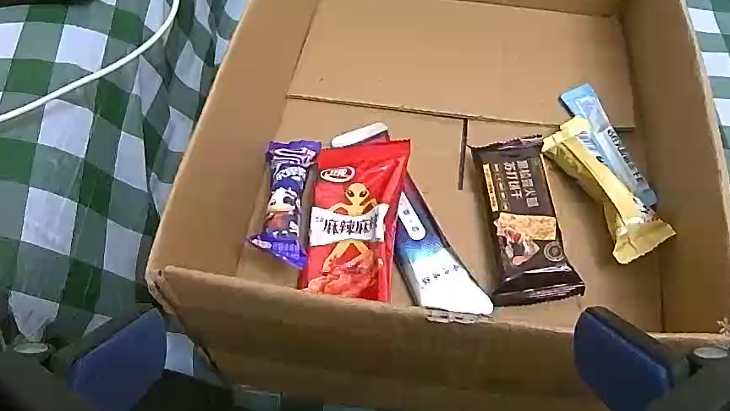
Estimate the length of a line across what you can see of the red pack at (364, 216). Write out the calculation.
Actual size ≈ 5.4 cm
Edge pixels: (311, 209), (396, 221)
Size in the image = √((396 − 311)² + (221 − 209)²) = 86 px
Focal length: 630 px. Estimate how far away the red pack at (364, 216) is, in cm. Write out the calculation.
Distance from the camera = focal length × actual size ÷ size in the image = 630 × 5.4 ÷ 86 = 39.6 cm
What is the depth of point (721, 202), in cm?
28.2
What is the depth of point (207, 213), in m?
0.34
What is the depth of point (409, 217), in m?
0.39
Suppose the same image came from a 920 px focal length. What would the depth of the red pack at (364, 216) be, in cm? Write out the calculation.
Distance from the camera = focal length × actual size ÷ size in the image = 920 × 5.4 ÷ 86 = 57.8 cm
